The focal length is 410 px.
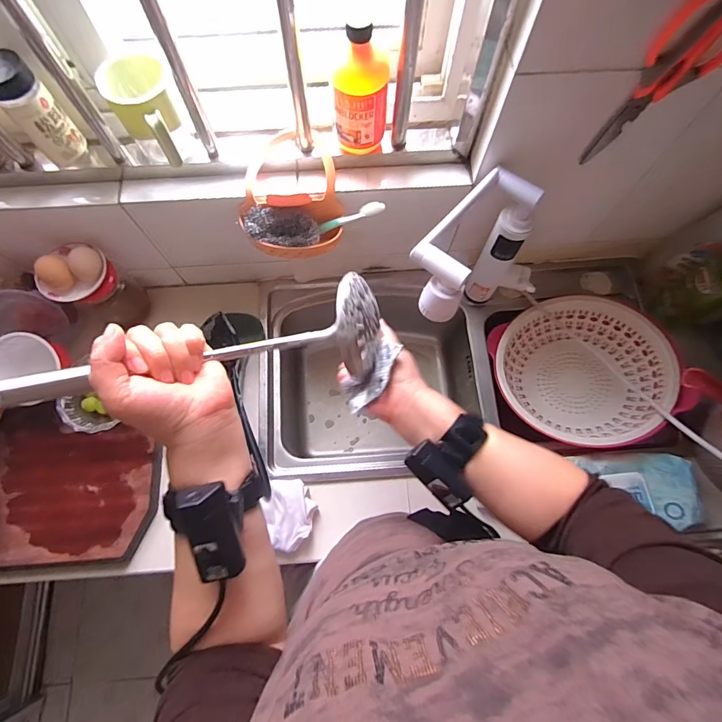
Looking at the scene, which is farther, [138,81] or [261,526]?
[138,81]

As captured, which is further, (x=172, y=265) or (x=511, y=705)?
(x=172, y=265)

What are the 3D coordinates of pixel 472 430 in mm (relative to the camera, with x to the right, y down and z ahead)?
(114, 72, 415)

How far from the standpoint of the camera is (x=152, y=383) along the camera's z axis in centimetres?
29.7

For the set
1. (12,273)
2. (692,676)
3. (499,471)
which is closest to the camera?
(692,676)

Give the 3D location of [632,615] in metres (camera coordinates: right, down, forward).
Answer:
(0.150, 0.140, 0.223)

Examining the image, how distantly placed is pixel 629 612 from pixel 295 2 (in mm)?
570

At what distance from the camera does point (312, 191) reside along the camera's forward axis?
592 mm

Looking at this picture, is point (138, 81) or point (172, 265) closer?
point (138, 81)

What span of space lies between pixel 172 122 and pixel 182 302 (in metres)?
0.379

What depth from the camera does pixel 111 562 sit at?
642 mm

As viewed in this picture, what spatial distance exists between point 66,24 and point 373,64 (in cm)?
36.4

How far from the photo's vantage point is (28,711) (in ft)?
3.819

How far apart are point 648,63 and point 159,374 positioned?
0.562m

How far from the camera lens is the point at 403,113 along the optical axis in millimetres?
531

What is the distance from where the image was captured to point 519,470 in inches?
16.02

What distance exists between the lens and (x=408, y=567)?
12.65 inches

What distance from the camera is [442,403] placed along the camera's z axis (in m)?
0.441

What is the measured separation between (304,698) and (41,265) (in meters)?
0.668

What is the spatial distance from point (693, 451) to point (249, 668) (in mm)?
757

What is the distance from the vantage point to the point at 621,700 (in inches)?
7.34

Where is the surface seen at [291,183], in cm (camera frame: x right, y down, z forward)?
(-10.1, -25.7, 58.7)

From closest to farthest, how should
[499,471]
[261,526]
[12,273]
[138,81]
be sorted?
[261,526], [499,471], [138,81], [12,273]
